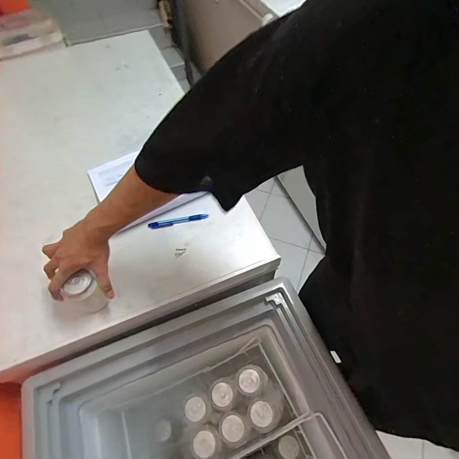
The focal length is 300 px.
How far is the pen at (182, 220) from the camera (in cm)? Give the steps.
Edge pixels: (147, 227), (208, 215)
True size across the line of sight ≈ 14.4 cm
Apparent size = √((208 - 147)² + (227 - 215)²) = 62 px
Depth = focal length × true size / apparent size = 300 × 14.4 / 62 = 69.7 cm
